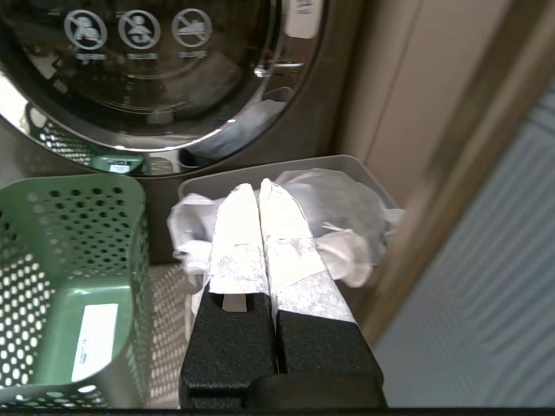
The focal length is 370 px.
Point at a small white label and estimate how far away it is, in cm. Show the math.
Position in the image: (92, 359)
Edge pixels: (78, 339), (112, 346)
Apparent size = √((112 − 78)² + (346 − 339)²) = 35 px
True size ≈ 7.3 cm
Depth = focal length × true size ÷ apparent size = 370 × 7.3 ÷ 35 = 77.2 cm
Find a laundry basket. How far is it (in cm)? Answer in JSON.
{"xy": [15, 344], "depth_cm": 66.6}
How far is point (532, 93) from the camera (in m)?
0.265
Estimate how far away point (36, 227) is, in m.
0.723
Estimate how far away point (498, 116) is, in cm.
28.1
